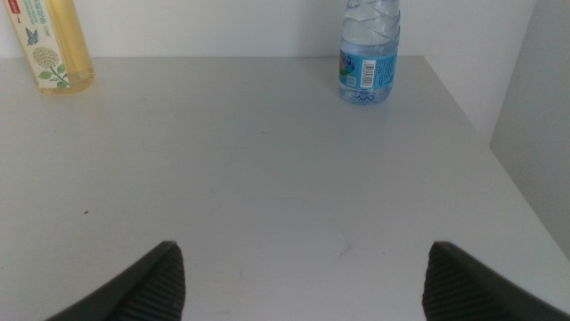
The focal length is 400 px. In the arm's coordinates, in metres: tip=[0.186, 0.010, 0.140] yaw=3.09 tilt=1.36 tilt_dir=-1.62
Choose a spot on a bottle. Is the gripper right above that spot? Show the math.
Bottle: pixel (370, 23)
Spot straight below the gripper: below the picture
Gap right in the picture ≈ 0.081 m
Gap up in the picture ≈ 0.355 m
Picture right, in the arm's axes = (cos(yaw), sin(yaw)) = (cos(3.09), sin(3.09)) = (-0.999, 0.052)
Picture up, in the arm's axes = (-sin(yaw), cos(yaw)) = (-0.052, -0.999)
Move = gap right × picture right + gap up × picture up = 0.081 × (-0.999, 0.052) + 0.355 × (-0.052, -0.999) = (-0.099, -0.350) m
Target = tip + move = (0.186, 0.010) + (-0.099, -0.350) = (0.087, -0.340) m
Distance to move = √((-0.099)² + (-0.350)²) = 0.364 m
Lined up (within 0.02 m)? 0.364 ≥ 0.02, so no
